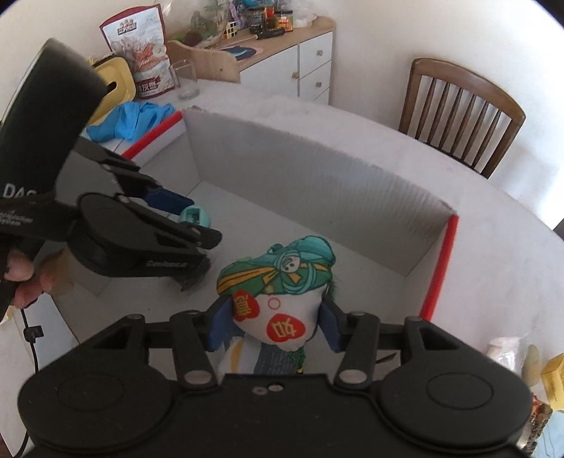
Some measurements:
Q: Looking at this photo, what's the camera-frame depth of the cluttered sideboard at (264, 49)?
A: 567 mm.
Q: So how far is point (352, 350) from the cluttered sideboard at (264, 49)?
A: 737 mm.
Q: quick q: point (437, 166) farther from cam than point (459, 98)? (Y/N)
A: N.
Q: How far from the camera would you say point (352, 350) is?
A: 70 mm.
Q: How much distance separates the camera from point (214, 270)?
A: 260 mm.
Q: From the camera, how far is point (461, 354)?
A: 56 mm.
